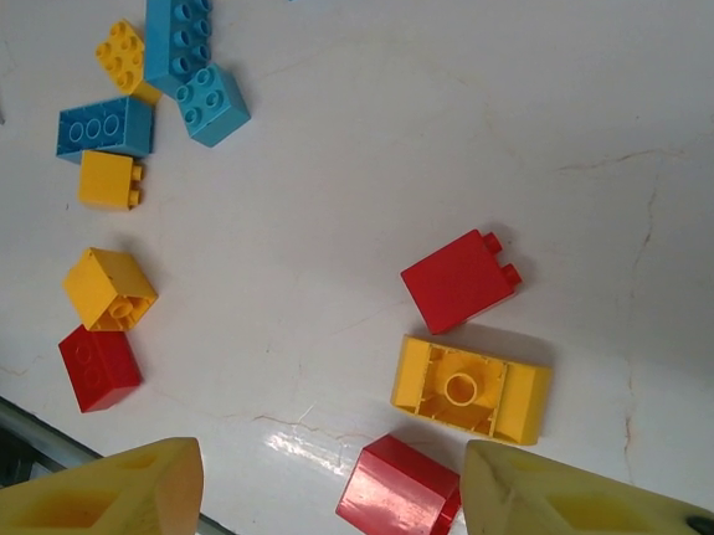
**How far does the TCP still need to travel forward to reach the level of the yellow brick at (119, 53) in millimeters? Roughly is fine. Answer in a sentence.**
In the gripper's forward direction, the gap from the tips to the yellow brick at (119, 53) measures 267 mm.

**How should I move — left/right, up/down — so the gripper aims at the red lego at (400, 497) in millimeters? Roughly is fine. Answer in a sentence.**
Lining up the fingers on the red lego at (400, 497) means moving them 28 mm right and 88 mm down.

**Please tell me the depth of the red lego at (400, 497) as seen from the camera. (in millimeters) Roughly is fine. Answer in a sentence.**
The distance from the camera to the red lego at (400, 497) is 193 mm.

**Please state the horizontal and vertical adjustment that aligns the gripper's axis with the yellow brick at (119, 53). (in millimeters) Roughly is fine. Answer in a sentence.**
In its own frame, the gripper should go toward the yellow brick at (119, 53) by 133 mm left and 68 mm up.

**What's the lateral misalignment of the yellow lego at (486, 395) relative to the jaws in millimeters? Roughly is fine. Answer in a sentence.**
To be in line with the yellow lego at (486, 395), the fingertips should slide 63 mm right.

